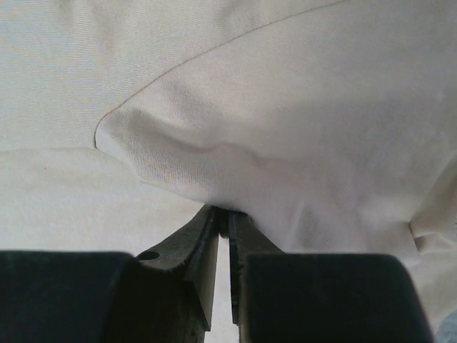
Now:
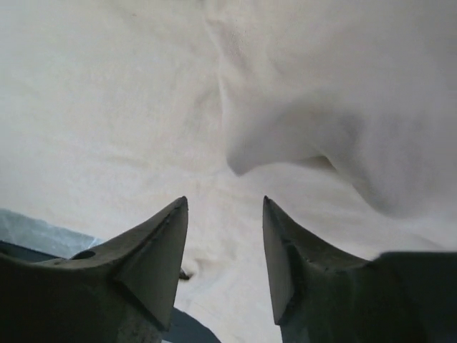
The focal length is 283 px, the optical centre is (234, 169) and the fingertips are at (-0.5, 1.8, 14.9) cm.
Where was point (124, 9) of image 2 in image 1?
[37, 166]
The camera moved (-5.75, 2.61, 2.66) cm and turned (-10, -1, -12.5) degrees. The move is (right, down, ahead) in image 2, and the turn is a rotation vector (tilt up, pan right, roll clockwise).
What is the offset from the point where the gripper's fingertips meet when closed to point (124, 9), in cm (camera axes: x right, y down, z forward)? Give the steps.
In image 1: (37, 166)
Lens distortion: small
Without the rotation = (37, 166) rotated by (10, 1, 12.5) degrees = (49, 73)
Parallax in x = 49 - 124 = -75 px
Pixels from centre = 49 - 234 = -185 px
Depth = (focal length · move right - pixels from centre · move ahead) / parallax = (283 · (-5.75) - (-185) · 2.66) / (-75) = (-1627.25 - (-492.1)) / (-75) = -1135.15 / (-75) = 15.1 cm
Right of the camera = (x - centre x) · depth / focal length = (124 - 234) · 15.1 / 283 = -5.9 cm
Down from the camera = (y - centre y) · depth / focal length = (9 - 169) · 15.1 / 283 = -8.5 cm
From the fingertips = (right, down, depth) - fingertips = (-5.9, -8.5, 15.1) - (-0.5, 1.8, 14.9) = (-5.4, -10.3, 0.2) cm
Between the fingers? no
